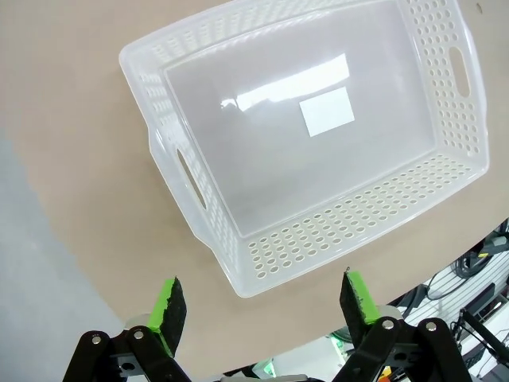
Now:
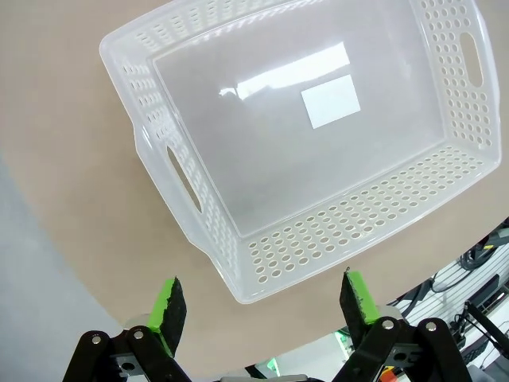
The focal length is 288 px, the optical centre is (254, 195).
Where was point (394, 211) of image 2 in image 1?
[385, 213]
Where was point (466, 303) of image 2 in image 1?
[462, 310]
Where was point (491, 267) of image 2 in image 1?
[487, 276]
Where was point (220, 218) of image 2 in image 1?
[223, 218]
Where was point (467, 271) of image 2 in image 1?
[462, 279]
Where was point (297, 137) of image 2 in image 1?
[295, 144]
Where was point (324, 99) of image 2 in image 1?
[321, 109]
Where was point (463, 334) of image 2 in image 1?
[459, 342]
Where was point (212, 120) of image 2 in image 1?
[217, 127]
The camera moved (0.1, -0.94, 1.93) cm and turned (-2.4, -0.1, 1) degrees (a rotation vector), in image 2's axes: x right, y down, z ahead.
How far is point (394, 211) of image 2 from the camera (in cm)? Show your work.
Match in image 1: (385, 213)
Lens distortion: too large to triangulate
Depth ~ 22.9 cm
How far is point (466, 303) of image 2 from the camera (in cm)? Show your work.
Match in image 1: (462, 310)
Lens distortion: too large to triangulate
Depth ~ 53.5 cm
